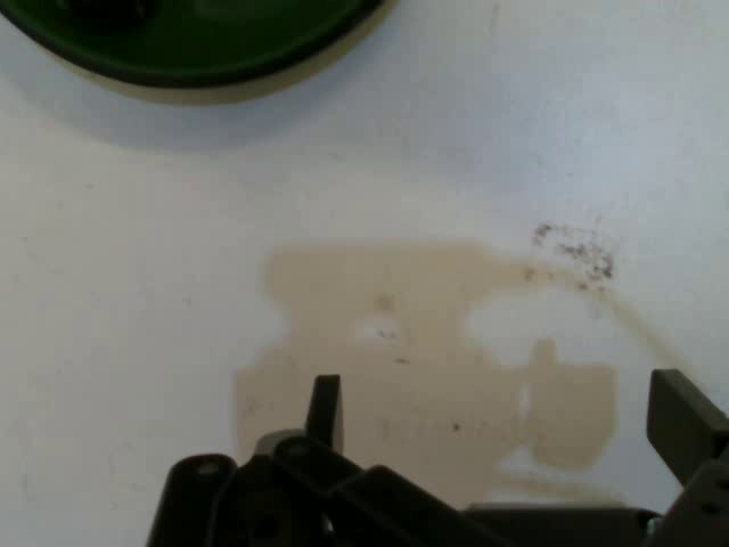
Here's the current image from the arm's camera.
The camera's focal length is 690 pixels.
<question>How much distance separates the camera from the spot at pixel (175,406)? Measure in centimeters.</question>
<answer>30.6 centimetres</answer>
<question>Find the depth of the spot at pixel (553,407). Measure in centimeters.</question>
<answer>28.3 centimetres</answer>
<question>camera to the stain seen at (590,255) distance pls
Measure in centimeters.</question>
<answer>27.7 centimetres</answer>
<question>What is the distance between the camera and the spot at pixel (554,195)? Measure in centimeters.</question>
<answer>27.7 centimetres</answer>
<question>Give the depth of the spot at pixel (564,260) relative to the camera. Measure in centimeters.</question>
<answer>27.8 centimetres</answer>
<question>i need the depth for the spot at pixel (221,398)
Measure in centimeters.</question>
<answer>30.3 centimetres</answer>
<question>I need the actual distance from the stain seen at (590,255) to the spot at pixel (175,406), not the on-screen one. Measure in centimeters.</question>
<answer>18.8 centimetres</answer>
